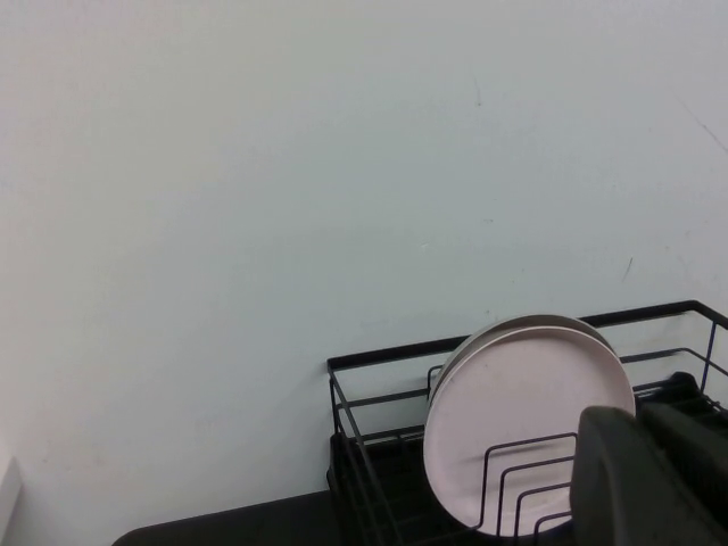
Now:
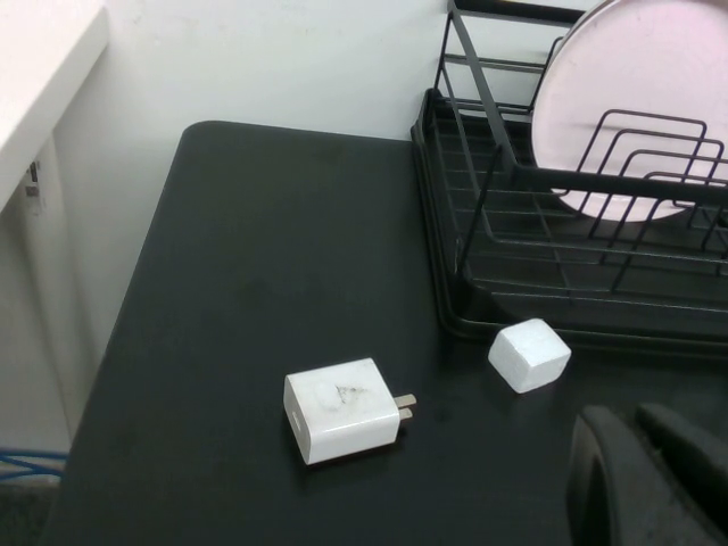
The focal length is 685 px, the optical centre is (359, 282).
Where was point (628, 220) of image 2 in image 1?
[544, 529]
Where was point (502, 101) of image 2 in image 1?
[401, 427]
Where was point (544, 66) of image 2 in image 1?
[426, 392]
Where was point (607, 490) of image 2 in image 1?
on the gripper
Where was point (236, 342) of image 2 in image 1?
out of view
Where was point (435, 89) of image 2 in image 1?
[337, 435]
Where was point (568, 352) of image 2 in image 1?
out of view
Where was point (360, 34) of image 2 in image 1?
[257, 410]
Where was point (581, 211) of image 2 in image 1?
[500, 535]
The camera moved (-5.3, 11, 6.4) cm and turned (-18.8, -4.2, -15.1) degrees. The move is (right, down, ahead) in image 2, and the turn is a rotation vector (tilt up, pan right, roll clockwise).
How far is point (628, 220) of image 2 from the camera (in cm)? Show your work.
Same point in image 1: (544, 529)
Lens distortion: small
With the camera's turn undone = (544, 529) rotated by (18.8, 4.2, 15.1) degrees = (545, 342)
Parallax in y = 342 - 220 = 122 px
Pixels from centre = 342 - 282 = 60 px
Depth = (focal length * move down - pixels from centre * move ahead) / parallax = (685 * 11 - 60 * 6.4) / 122 = (7535 - 384) / 122 = 7151 / 122 = 58.6 cm
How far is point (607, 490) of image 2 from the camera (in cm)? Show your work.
Same point in image 1: it moves with the camera, so can't triangulate
Depth ≈ 8.6 cm
